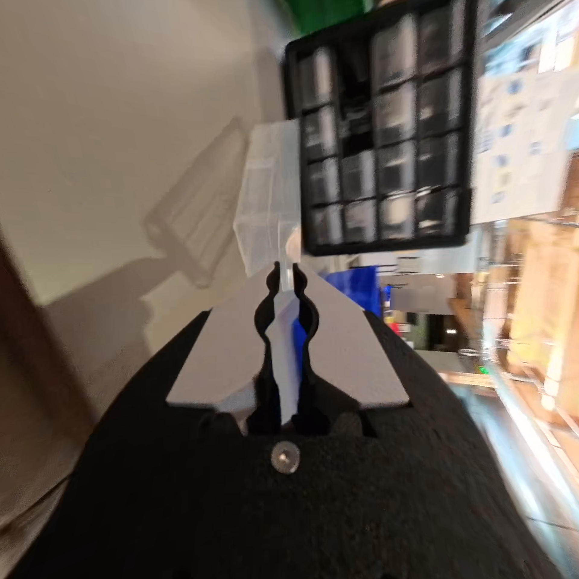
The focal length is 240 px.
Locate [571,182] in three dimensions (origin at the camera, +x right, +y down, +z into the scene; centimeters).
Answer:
(416.1, -158.3, 358.7)

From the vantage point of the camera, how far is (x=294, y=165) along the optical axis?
0.651ft

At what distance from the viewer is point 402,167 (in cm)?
30.2

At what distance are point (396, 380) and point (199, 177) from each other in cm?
17.0

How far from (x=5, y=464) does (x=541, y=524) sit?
5379 millimetres

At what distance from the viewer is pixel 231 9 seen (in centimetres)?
20.8

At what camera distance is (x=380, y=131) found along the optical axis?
0.987 ft

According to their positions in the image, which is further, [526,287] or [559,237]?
[526,287]

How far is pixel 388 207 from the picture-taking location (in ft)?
1.054

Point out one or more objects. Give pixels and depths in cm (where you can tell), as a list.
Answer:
- clear drawer [269, 194]
- white table [109, 109]: 11.3 cm
- black cabinet [379, 134]: 30.1 cm

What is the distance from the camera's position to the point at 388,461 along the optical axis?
0.160ft

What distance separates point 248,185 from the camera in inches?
7.42

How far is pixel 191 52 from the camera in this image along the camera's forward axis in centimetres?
16.3

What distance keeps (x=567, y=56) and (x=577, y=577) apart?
6360 mm

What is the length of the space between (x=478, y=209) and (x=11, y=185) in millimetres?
717

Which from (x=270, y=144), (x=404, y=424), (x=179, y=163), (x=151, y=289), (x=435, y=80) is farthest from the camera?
(x=435, y=80)

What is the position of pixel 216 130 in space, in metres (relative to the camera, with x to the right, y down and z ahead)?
(-0.056, -0.122, 0.186)

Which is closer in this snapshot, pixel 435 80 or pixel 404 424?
pixel 404 424
